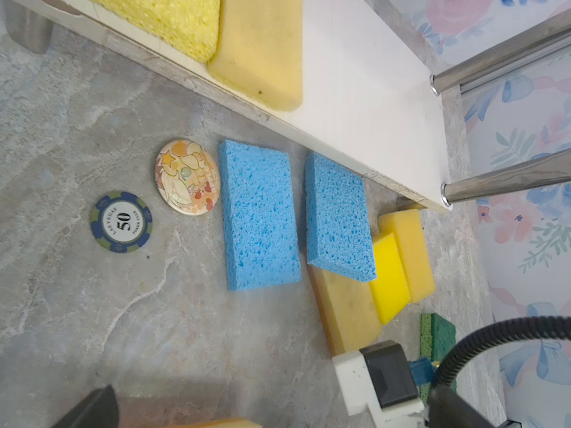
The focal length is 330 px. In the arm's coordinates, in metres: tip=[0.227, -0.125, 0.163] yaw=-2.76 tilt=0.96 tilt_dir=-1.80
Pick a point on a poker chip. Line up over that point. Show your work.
Poker chip: pixel (120, 221)
Spot straight below the gripper: (113, 358)
Gap right in the picture ≈ -0.006 m, ignoring height (the point only appears right of the landing spot because of the viewpoint)
Gap up in the picture ≈ 0.082 m
Picture right, in the arm's axes = (cos(yaw), sin(yaw)) = (cos(-2.76), sin(-2.76)) = (-0.928, -0.372)
Picture up, in the arm's axes = (-sin(yaw), cos(yaw)) = (0.372, -0.928)
Move = gap right · picture right + gap up · picture up = -0.006 · (-0.928, -0.372) + 0.082 · (0.372, -0.928) = (0.036, -0.074) m
Goal = tip + move = (0.227, -0.125) + (0.036, -0.074) = (0.263, -0.199) m
Distance to move = √(0.036² + (-0.074)²) = 0.082 m
Lined up before the move (within 0.02 m)? 0.082 ≥ 0.02, so no
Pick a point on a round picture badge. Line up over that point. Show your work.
Round picture badge: pixel (186, 178)
Spot straight below the gripper: (113, 358)
Gap right in the picture ≈ 0.037 m
Gap up in the picture ≈ 0.121 m
Picture right, in the arm's axes = (cos(yaw), sin(yaw)) = (cos(-2.76), sin(-2.76)) = (-0.928, -0.372)
Picture up, in the arm's axes = (-sin(yaw), cos(yaw)) = (0.372, -0.928)
Move = gap right · picture right + gap up · picture up = 0.037 · (-0.928, -0.372) + 0.121 · (0.372, -0.928) = (0.011, -0.126) m
Goal = tip + move = (0.227, -0.125) + (0.011, -0.126) = (0.238, -0.251) m
Distance to move = √(0.011² + (-0.126)²) = 0.126 m
Lined up before the move (within 0.02 m)? 0.126 ≥ 0.02, so no
